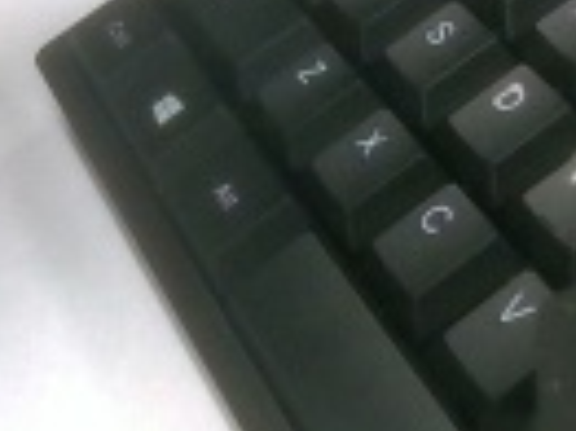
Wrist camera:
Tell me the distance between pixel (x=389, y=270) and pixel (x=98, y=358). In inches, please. About 2.3 in, straight-line.
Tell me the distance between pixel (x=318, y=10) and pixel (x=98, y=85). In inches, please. About 1.6 in, straight-line.
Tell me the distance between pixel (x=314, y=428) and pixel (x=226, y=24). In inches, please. About 3.0 in, straight-line.
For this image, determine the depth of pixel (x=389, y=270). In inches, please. 5.0 in or so.
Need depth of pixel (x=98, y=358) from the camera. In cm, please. 16.5 cm, roughly.
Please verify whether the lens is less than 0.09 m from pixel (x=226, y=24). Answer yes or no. No
